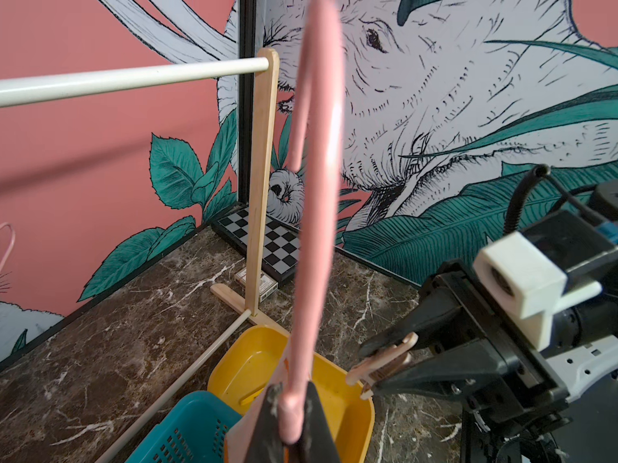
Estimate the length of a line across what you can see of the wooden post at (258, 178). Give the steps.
True span ≈ 42.8 cm
Edges: (249, 308), (268, 48)
Span in pixels = √((268 - 249)² + (308 - 48)²) = 261 px
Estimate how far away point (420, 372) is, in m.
0.18
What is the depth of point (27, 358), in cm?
48.4
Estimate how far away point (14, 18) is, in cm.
37.4
